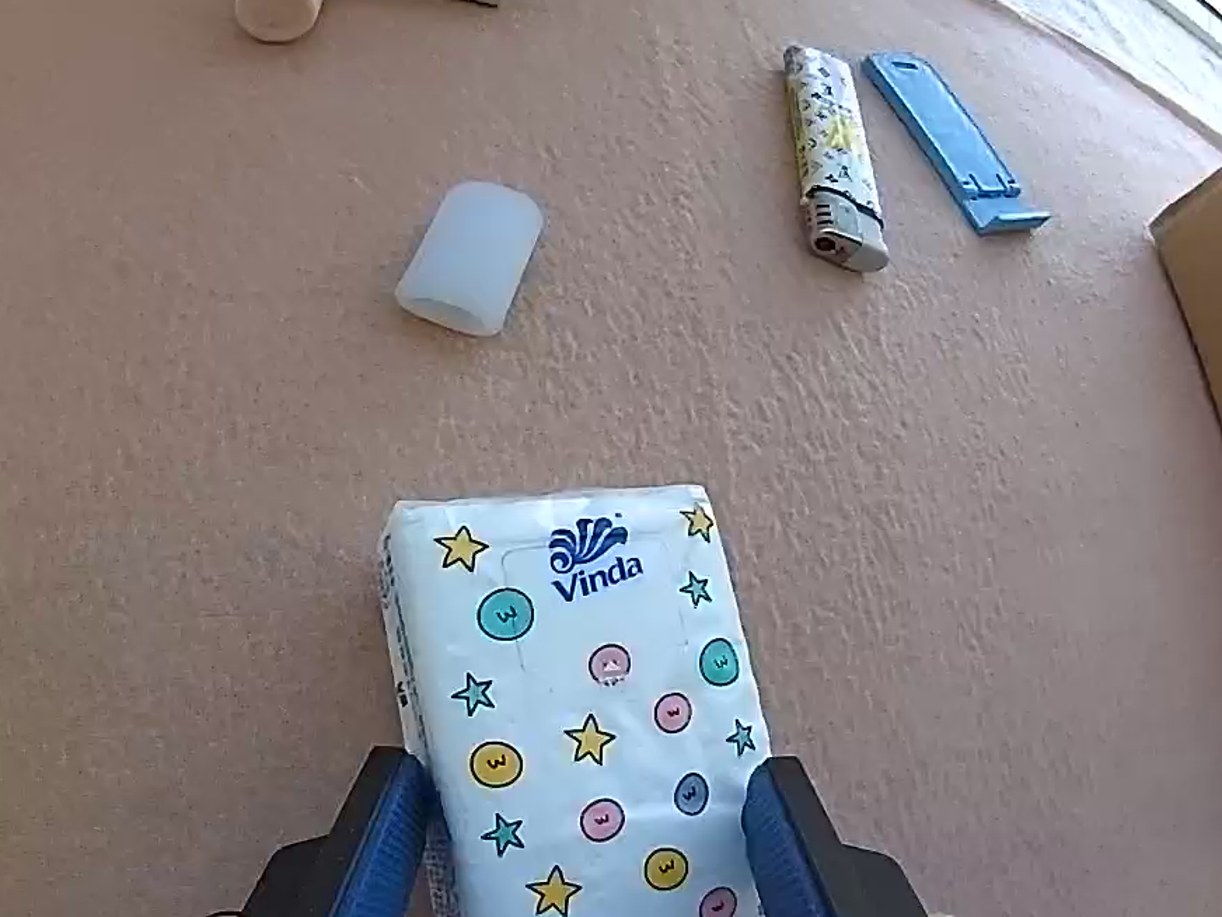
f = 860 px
Measured across, the white cap located at (x=471, y=258) comes to 2.1 centimeters.
Of the patterned lighter located at (x=835, y=164) and the blue phone stand located at (x=955, y=143), the one with the larger depth is the blue phone stand.
The distance separating the white cap located at (x=471, y=258) and the pink mat located at (x=93, y=290) is roughly 7.5 centimeters.
The nearer to the camera, of the white Vinda tissue pack located at (x=583, y=739) and the pink mat located at (x=93, y=290), is the white Vinda tissue pack.
